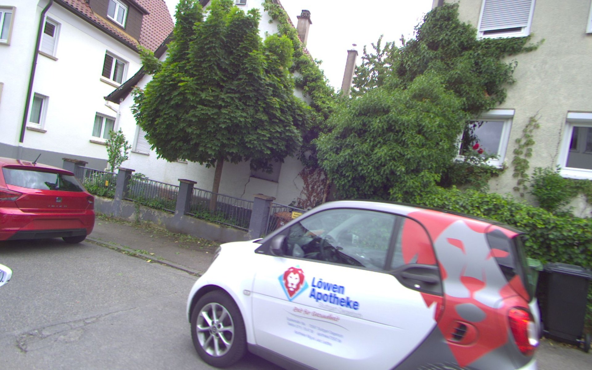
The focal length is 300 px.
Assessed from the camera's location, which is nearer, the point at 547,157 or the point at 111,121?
the point at 547,157

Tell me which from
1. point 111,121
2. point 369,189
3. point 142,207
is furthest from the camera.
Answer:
point 111,121

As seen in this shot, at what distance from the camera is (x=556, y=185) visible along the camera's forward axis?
16.4 ft

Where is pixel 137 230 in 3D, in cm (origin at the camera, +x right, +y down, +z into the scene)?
(-413, 93, 788)

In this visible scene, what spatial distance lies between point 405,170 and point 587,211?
3.17 m

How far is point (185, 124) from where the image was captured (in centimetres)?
649

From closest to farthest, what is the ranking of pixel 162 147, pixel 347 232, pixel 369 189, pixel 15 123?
pixel 347 232 < pixel 369 189 < pixel 162 147 < pixel 15 123

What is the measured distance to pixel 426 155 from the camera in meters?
4.73

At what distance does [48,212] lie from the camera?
4.95 metres

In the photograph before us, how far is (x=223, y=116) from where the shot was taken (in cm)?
616

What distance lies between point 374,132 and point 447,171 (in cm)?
197

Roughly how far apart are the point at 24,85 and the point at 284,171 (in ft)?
34.9

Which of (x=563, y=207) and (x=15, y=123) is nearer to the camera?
(x=563, y=207)

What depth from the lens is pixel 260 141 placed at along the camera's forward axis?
21.5 ft

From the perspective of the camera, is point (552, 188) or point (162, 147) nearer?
point (552, 188)

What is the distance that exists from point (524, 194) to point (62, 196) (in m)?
8.08

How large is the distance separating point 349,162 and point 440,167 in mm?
1637

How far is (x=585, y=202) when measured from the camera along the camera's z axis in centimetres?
508

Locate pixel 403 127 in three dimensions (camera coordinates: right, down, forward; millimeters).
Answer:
(1727, -1034, 4957)

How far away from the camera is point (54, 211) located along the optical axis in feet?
16.6

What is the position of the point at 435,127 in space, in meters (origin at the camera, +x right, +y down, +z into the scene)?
(2.22, -1.02, 4.89)

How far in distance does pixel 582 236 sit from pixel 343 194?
337 centimetres

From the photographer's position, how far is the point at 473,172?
5890 mm
